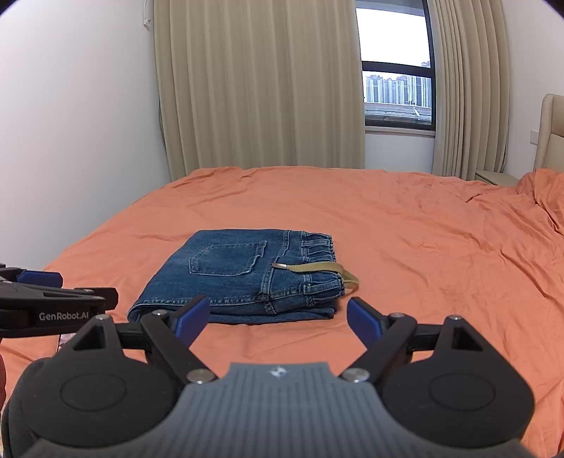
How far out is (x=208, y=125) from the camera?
5.337 feet

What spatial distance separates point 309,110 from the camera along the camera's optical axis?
4.569 ft

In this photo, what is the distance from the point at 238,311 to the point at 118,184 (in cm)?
140.0

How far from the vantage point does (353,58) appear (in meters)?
1.210

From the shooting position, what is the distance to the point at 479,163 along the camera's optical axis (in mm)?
1314

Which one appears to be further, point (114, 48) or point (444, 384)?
point (114, 48)

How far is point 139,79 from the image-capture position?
1325mm

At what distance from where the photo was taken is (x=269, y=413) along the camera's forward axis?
44 mm

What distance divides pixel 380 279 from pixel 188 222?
466 mm

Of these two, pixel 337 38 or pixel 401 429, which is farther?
pixel 337 38

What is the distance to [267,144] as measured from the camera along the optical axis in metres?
1.569

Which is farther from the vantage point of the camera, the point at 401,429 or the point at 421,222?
the point at 421,222

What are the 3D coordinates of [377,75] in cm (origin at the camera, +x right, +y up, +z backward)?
(62.6, 109.9, -144.4)

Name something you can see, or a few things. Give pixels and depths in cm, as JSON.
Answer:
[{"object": "thick waistband", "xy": [324, 288], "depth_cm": 32.8}]

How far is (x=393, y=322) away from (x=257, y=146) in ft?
5.360

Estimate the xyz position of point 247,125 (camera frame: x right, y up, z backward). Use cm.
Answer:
(-23.7, 71.8, -155.6)

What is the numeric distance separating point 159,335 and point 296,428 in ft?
0.174

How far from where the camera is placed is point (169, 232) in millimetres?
572
